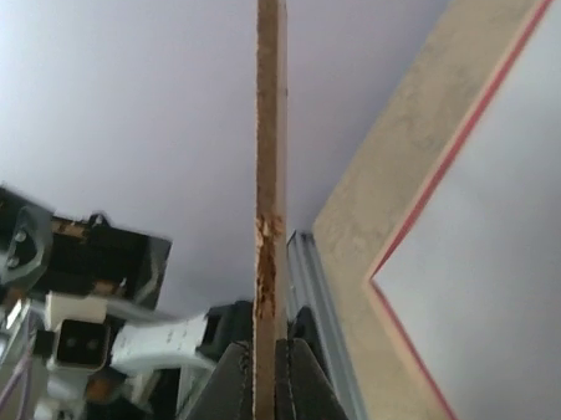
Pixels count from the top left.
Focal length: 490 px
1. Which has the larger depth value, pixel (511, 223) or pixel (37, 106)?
Pixel (37, 106).
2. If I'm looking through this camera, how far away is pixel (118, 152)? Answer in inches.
32.3in.
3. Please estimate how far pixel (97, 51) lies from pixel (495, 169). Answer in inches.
23.6in.
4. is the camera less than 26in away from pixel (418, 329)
Yes.
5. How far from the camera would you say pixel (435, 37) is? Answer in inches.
28.2in.
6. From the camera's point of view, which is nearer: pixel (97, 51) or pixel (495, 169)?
Pixel (495, 169).
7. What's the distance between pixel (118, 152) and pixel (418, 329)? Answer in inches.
22.6in.
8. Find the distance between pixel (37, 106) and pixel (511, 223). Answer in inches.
27.8in.
